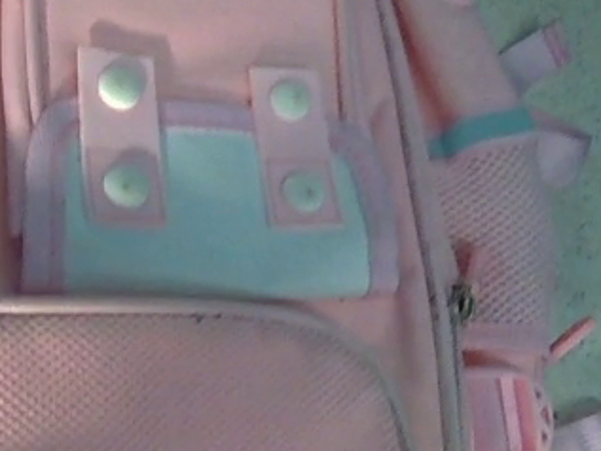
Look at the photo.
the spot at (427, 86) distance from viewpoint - 298 millimeters
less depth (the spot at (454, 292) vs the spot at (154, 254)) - the spot at (154, 254)
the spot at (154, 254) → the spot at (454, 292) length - 105 millimeters
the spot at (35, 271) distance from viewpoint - 191 millimeters
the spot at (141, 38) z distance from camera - 236 millimeters
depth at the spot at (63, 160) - 206 millimeters
